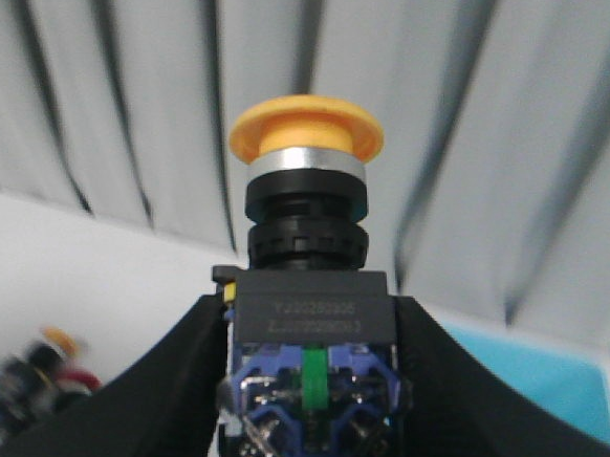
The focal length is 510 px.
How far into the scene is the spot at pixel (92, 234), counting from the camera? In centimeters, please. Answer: 68.7cm
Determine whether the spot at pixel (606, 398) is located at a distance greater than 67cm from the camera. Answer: No
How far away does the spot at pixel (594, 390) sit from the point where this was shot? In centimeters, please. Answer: 40.1cm
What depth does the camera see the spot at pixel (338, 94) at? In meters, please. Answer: 0.440m
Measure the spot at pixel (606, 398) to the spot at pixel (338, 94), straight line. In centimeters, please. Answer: 31.3cm
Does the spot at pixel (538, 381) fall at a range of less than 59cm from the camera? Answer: Yes
